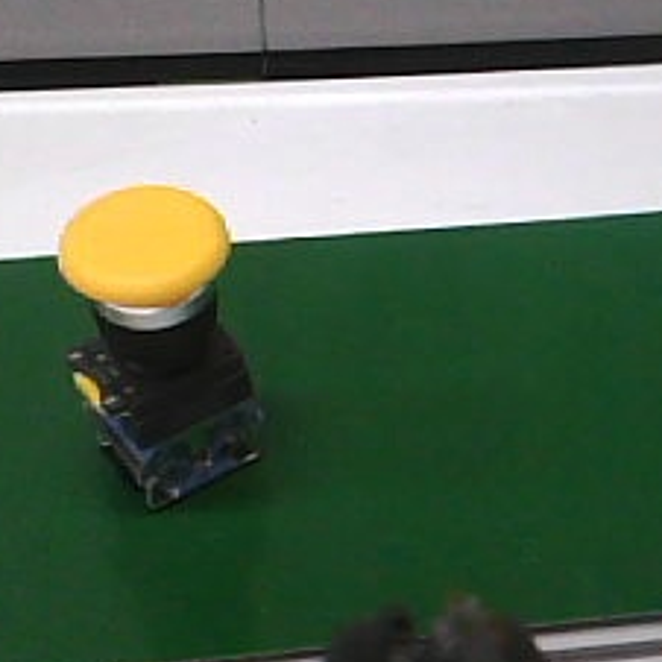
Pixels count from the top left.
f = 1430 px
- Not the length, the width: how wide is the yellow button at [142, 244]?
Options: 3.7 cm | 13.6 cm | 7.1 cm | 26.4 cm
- 3.7 cm
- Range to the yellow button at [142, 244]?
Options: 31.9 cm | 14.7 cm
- 31.9 cm
